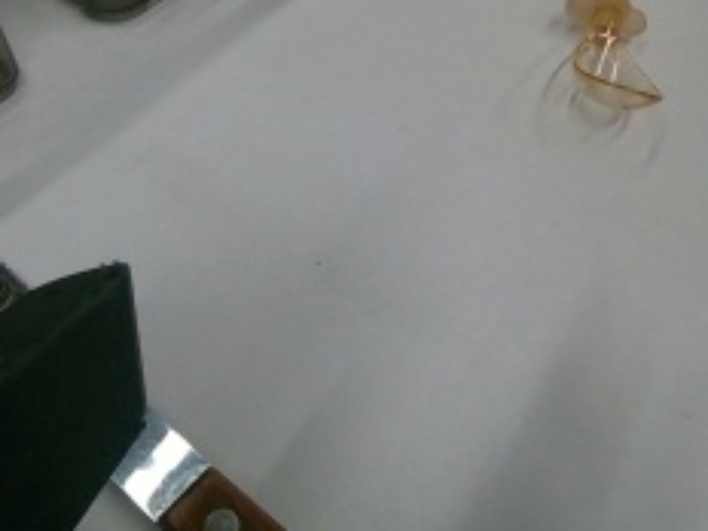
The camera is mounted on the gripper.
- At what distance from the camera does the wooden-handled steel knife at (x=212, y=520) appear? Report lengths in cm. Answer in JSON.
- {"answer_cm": 11.9}
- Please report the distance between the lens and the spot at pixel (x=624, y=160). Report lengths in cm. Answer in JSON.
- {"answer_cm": 18.4}
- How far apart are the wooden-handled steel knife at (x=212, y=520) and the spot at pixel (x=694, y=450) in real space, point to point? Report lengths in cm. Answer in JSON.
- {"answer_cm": 9.9}
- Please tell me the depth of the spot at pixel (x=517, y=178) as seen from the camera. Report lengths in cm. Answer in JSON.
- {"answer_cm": 17.8}
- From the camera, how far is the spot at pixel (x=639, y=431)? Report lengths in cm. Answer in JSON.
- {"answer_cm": 13.9}
